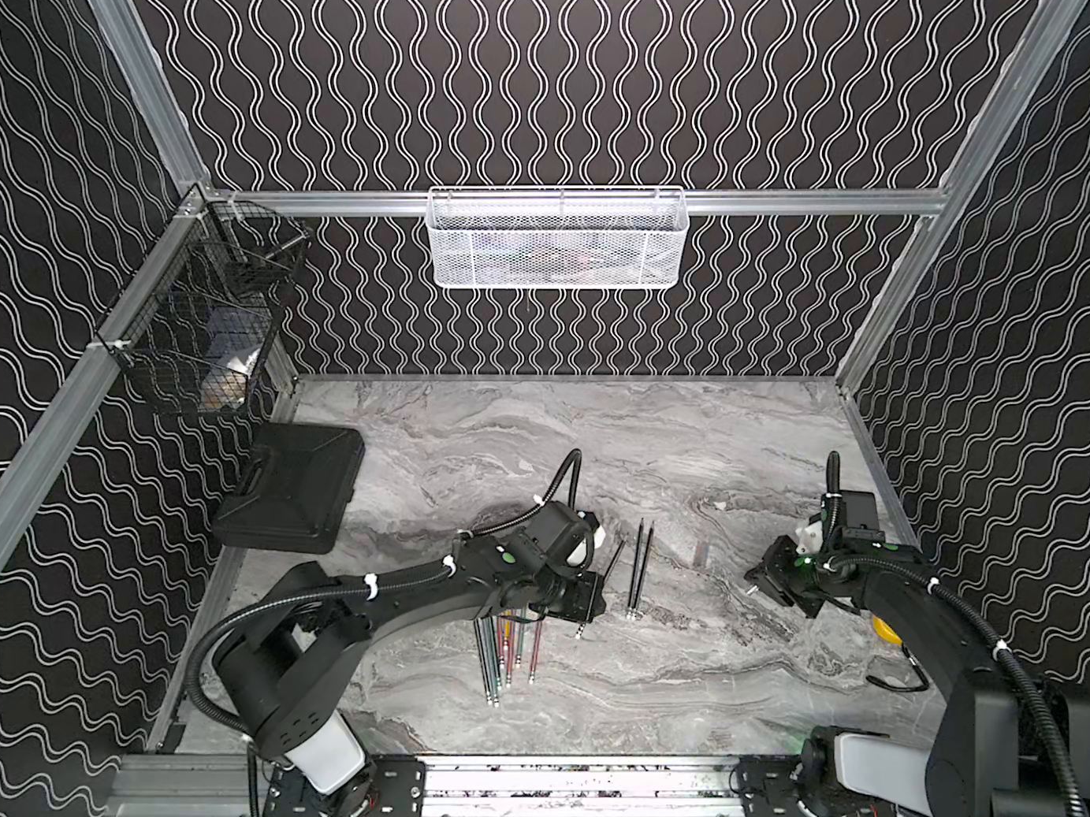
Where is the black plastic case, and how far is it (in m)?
(301, 477), 1.005 m
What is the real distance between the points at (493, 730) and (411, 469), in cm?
47.9
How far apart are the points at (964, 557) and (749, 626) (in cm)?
36.2
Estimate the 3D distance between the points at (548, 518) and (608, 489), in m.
0.386
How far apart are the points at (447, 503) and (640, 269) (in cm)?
51.1
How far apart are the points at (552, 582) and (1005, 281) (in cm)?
77.8
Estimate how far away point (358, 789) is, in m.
0.652
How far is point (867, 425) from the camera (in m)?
1.212
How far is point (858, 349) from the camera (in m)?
1.189
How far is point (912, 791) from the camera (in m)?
0.526
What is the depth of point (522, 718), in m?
0.820
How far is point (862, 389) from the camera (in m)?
1.234
